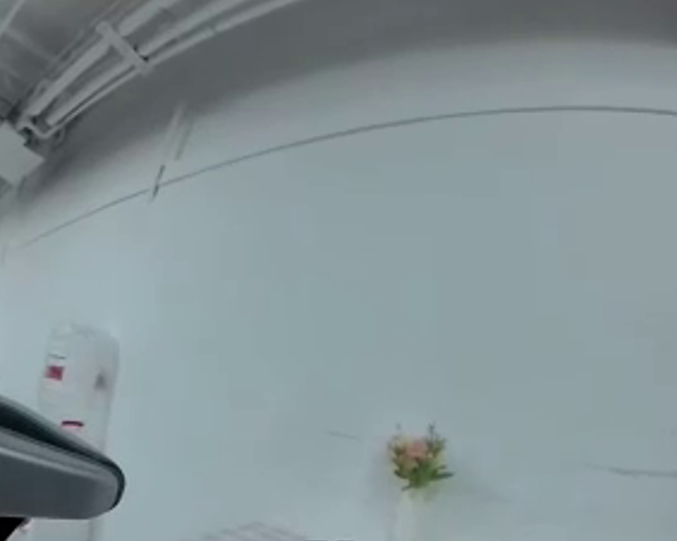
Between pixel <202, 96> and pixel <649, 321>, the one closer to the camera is pixel <649, 321>.
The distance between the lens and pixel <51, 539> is 0.9 metres.
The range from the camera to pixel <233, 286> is 1.2 metres.
